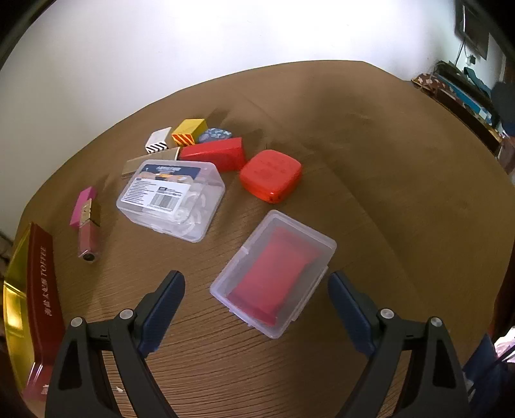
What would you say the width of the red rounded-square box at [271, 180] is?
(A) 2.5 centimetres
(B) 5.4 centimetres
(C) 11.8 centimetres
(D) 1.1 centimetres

(B)

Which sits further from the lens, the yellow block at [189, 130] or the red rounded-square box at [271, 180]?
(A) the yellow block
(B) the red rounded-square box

(A)

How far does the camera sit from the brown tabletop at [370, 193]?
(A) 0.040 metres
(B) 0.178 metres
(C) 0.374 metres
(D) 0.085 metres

(B)

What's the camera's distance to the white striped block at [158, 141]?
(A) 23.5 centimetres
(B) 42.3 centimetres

(A)

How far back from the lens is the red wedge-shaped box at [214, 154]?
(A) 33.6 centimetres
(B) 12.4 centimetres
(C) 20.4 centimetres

(C)

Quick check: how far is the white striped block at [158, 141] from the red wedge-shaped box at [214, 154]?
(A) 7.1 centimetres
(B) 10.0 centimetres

(B)

